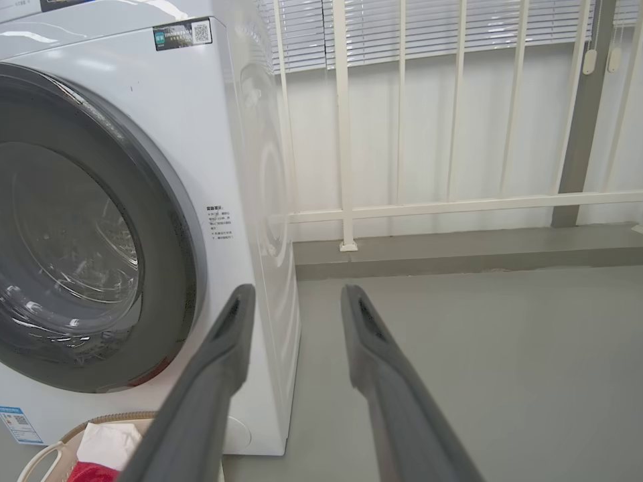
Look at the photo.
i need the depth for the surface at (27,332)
49.1 cm
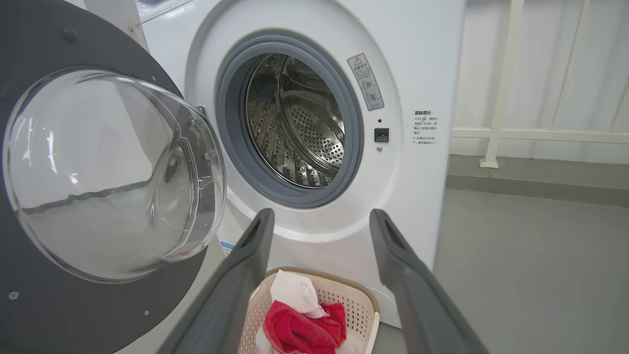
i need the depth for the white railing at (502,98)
101.6 cm
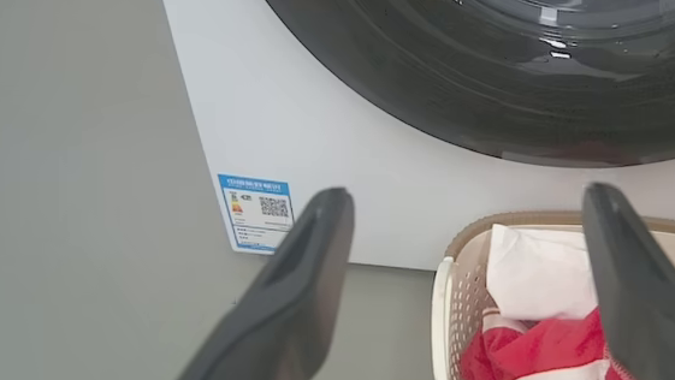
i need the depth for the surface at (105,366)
64.8 cm
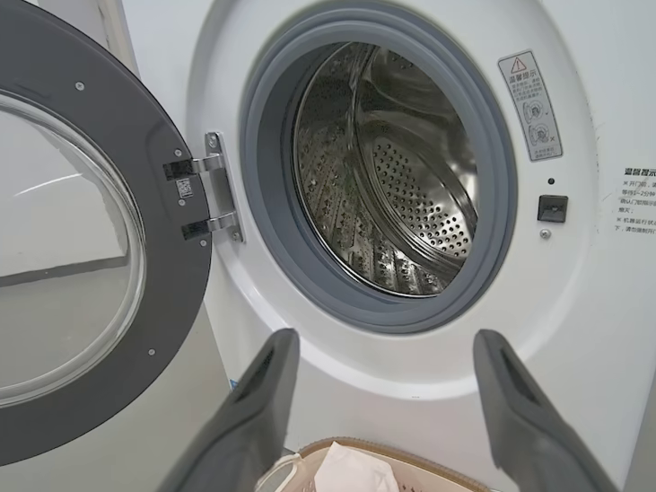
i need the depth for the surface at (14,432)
50.0 cm
